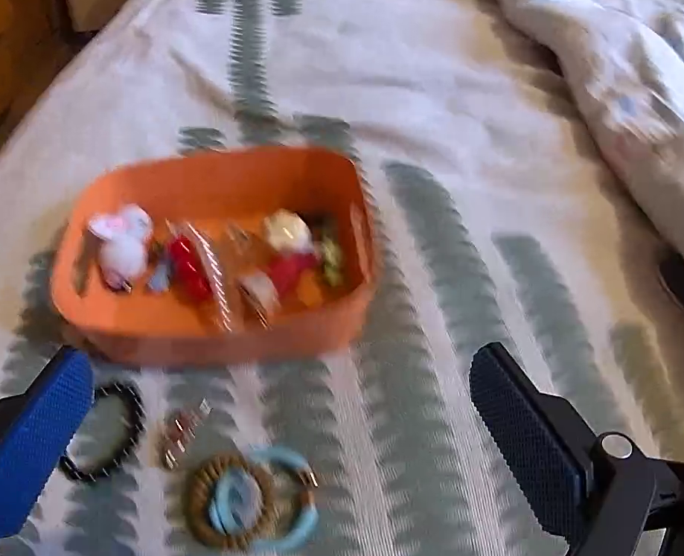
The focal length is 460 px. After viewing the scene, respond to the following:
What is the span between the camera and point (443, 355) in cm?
28.8

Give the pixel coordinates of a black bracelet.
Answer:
(135, 411)

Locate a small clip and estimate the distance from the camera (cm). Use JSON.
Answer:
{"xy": [183, 434], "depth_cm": 26.1}

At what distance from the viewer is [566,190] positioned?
39.6 cm

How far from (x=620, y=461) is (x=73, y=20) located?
1893 mm

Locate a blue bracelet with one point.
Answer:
(297, 535)

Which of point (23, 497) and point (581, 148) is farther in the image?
point (581, 148)

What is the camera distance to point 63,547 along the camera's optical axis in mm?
202

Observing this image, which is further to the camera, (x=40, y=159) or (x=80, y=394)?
(x=40, y=159)

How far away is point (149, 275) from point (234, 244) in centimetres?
7.3

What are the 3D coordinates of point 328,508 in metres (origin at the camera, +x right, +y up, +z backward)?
(-0.004, -0.132, -0.240)

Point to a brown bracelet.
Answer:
[205, 508]

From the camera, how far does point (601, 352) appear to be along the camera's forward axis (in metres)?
0.298

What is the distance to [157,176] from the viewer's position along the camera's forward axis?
32.4cm

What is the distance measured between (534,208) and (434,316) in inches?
6.08

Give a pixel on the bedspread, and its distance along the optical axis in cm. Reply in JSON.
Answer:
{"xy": [440, 99], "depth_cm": 48.1}

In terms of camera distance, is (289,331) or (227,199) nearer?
(289,331)

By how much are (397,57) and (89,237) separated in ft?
1.398

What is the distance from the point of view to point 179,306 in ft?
1.038

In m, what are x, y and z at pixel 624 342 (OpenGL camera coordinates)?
(0.218, -0.056, -0.305)

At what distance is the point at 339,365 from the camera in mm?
289

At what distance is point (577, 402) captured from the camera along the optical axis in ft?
0.901
